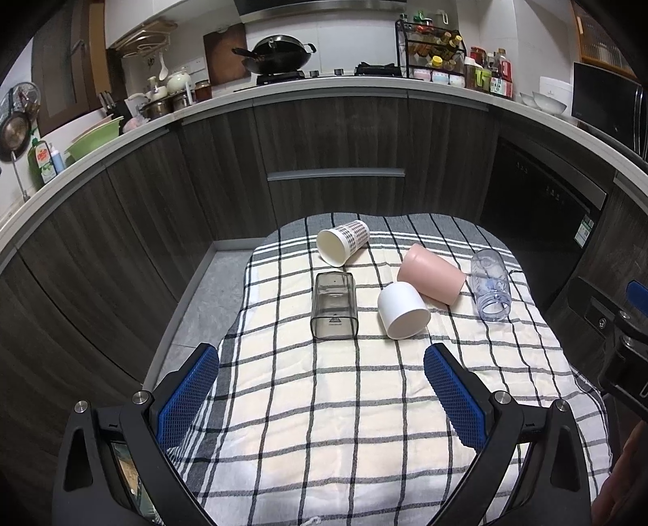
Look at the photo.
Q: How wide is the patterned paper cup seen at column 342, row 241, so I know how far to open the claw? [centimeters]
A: Approximately 6.3 centimeters
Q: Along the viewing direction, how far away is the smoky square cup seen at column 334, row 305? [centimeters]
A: Approximately 40.9 centimeters
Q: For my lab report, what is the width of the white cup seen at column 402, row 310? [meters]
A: Approximately 0.064 meters
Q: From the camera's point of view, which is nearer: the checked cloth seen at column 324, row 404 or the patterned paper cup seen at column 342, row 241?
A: The checked cloth
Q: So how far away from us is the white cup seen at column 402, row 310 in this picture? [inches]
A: Approximately 12.4 inches
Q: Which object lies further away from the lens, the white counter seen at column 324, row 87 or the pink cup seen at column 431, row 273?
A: The white counter
